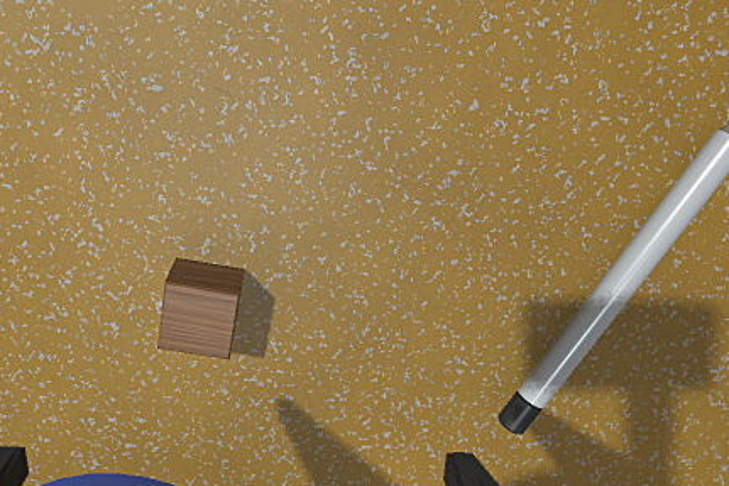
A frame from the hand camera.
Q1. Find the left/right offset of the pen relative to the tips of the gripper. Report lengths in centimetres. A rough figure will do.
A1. right 11

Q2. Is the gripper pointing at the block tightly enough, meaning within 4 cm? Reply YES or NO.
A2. YES

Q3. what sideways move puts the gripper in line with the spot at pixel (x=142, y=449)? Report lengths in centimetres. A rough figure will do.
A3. left 4

